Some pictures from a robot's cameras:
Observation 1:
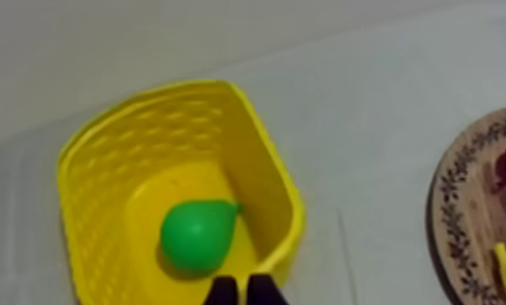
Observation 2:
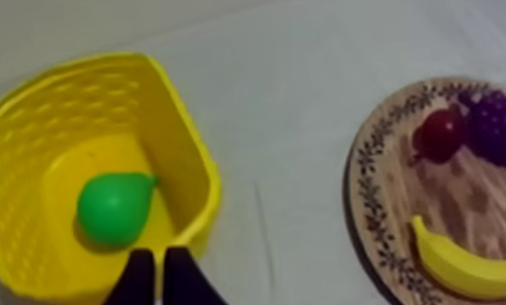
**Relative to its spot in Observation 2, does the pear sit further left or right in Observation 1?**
Right.

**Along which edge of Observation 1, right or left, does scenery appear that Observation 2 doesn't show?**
Left.

